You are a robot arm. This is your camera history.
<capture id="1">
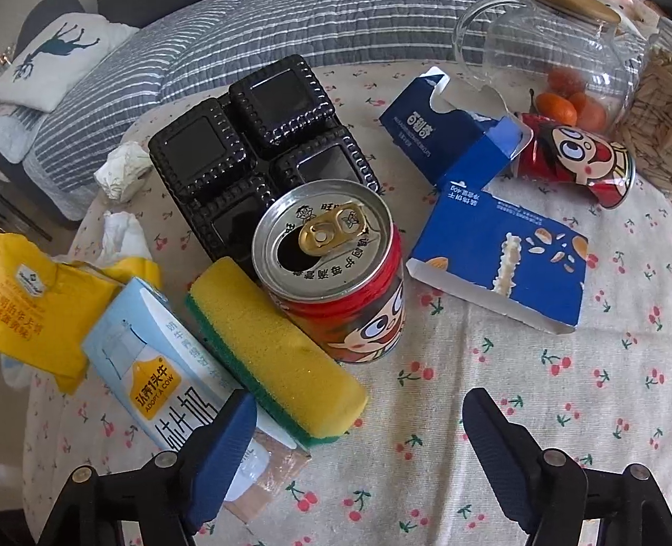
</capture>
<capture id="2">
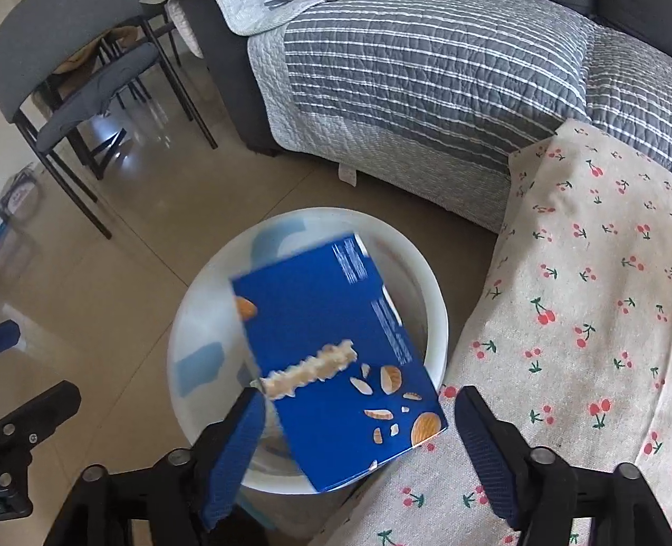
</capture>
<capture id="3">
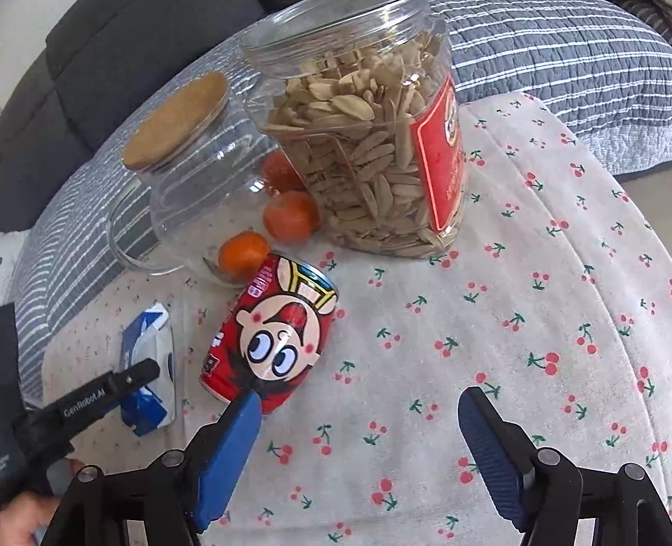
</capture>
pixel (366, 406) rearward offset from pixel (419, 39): 63 mm
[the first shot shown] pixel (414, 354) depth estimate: 161 mm
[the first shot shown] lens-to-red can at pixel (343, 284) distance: 99 mm
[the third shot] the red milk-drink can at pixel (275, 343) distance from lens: 161 mm
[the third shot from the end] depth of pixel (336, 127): 172 mm
